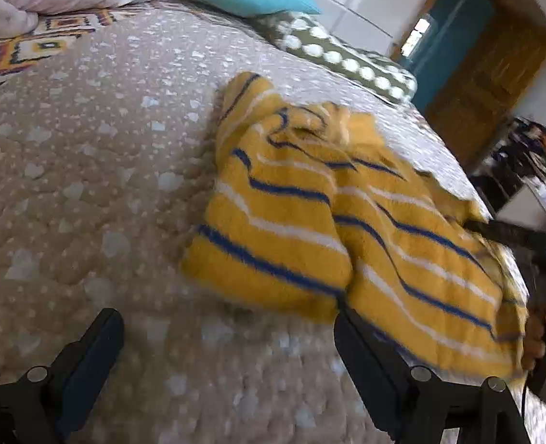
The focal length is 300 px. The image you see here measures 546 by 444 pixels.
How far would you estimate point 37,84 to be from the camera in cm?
16.8

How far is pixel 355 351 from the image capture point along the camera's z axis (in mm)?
92

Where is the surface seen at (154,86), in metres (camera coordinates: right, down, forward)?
(-0.107, -0.128, 0.240)

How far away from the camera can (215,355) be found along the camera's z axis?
11.9cm

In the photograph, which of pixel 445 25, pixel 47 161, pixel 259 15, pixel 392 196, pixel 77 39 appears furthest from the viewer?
pixel 445 25

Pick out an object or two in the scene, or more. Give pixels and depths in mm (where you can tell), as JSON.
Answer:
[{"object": "wooden door", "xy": [487, 67]}, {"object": "beige dotted bed cover", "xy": [39, 196], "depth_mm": 119}, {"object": "dotted green pillow", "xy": [337, 52], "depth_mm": 611}]

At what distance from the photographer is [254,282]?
12.2cm

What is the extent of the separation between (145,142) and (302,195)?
115 mm

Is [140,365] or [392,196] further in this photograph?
[392,196]

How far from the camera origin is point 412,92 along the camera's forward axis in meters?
0.72

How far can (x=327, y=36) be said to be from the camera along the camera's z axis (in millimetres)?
587

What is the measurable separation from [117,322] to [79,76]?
0.23 m

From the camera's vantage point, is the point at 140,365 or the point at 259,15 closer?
the point at 140,365

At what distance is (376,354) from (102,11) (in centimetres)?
63.0

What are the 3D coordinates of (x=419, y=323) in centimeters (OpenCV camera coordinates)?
(9.2, 6.1, 16.0)

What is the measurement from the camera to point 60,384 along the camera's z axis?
54 millimetres

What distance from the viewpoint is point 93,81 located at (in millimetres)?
204

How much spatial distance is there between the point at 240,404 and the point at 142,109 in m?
0.21
